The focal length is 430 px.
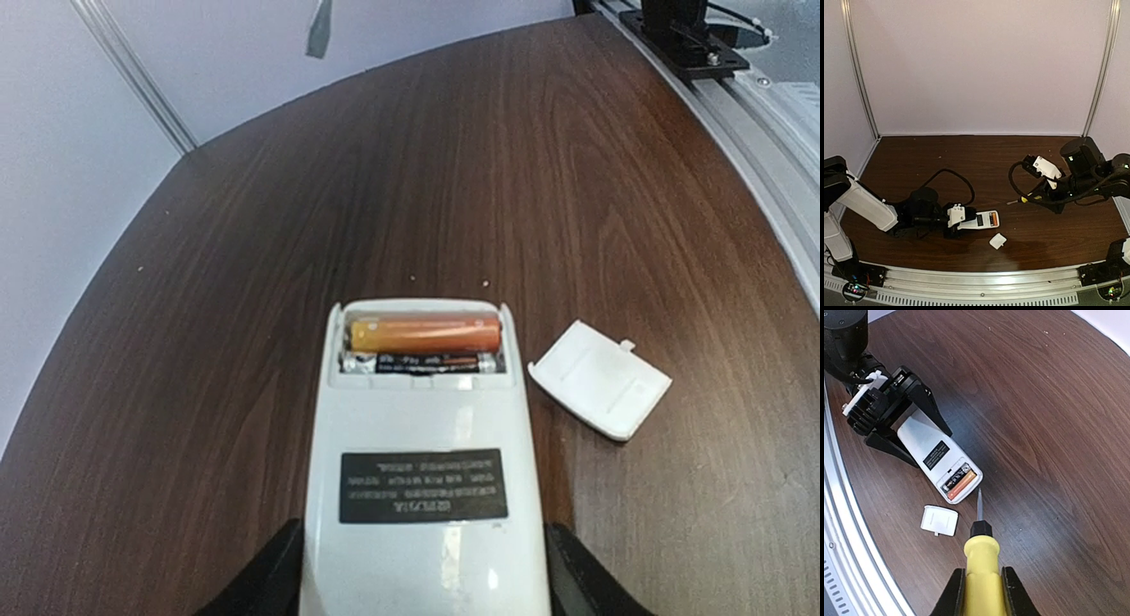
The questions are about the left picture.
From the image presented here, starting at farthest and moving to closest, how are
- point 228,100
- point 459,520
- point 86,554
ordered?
point 228,100
point 86,554
point 459,520

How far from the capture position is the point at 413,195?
28.1 centimetres

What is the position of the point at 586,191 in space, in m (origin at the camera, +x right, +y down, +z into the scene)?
(0.093, -0.073, 0.225)

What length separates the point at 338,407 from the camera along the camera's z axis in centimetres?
10.2

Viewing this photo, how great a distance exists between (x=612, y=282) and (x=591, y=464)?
8.6 cm

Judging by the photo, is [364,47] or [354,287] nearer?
[354,287]

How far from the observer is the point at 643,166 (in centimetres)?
22.2

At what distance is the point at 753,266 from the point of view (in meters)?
0.16

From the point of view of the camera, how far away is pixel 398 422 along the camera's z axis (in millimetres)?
99

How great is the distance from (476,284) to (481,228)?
0.04 meters

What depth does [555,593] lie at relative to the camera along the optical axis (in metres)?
0.08

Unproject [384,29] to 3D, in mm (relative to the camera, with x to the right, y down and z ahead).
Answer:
(-51, -400, 500)

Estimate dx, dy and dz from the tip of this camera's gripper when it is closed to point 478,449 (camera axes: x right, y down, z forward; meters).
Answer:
(0.012, -0.024, 0.001)

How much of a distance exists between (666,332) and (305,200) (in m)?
0.28

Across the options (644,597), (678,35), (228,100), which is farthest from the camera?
(228,100)

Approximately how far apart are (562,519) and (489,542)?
0.07 metres

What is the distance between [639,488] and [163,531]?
0.755 feet

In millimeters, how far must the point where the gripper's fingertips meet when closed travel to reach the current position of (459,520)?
16

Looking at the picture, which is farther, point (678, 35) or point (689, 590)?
point (678, 35)

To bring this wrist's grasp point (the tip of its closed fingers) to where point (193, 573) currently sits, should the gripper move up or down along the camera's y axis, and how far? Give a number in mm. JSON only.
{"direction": "down", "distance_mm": 71}

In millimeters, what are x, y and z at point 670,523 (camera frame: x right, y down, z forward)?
(83, 67, 117)

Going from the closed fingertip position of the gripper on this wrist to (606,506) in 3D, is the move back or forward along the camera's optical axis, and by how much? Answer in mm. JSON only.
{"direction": "forward", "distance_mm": 36}

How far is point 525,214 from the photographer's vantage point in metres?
0.23

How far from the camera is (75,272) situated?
475mm

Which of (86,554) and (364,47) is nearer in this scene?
(86,554)

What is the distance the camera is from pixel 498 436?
0.316 ft

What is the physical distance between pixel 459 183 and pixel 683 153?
0.15 metres
